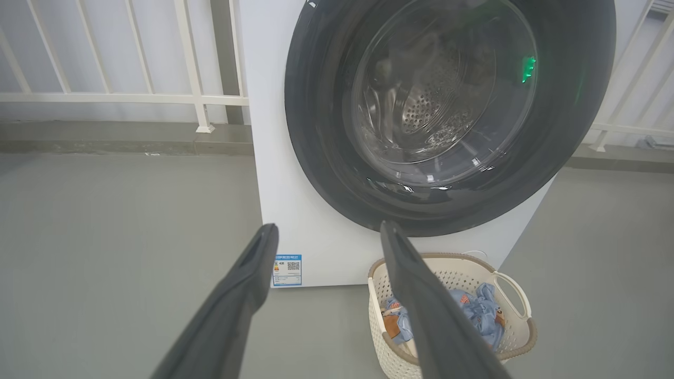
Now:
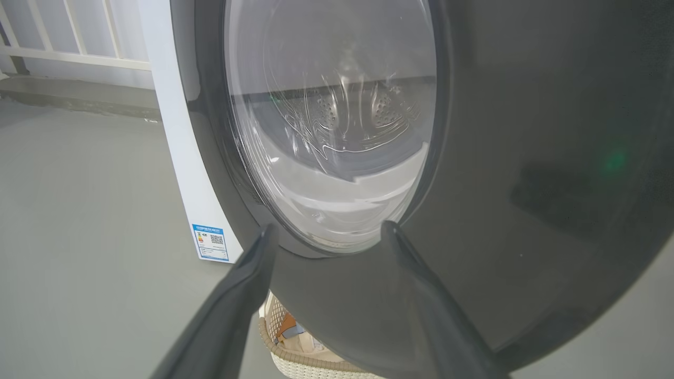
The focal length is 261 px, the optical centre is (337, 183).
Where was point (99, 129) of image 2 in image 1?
[98, 170]
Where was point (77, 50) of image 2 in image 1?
[60, 89]
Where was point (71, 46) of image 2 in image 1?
[53, 86]
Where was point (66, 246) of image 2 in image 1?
[120, 303]
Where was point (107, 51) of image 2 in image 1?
[95, 87]
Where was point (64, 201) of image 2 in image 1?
[94, 254]
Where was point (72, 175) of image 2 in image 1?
[91, 225]
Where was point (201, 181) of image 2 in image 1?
[285, 210]
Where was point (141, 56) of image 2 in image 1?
[134, 87]
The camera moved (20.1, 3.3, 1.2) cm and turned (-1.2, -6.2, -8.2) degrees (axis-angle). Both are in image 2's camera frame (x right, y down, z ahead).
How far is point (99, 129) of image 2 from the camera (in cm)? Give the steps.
In image 1: (98, 170)
Lens distortion: too large to triangulate
Estimated depth: about 104.7 cm
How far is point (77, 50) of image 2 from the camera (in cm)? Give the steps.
In image 1: (60, 89)
Lens distortion: too large to triangulate
Estimated depth: about 105.7 cm
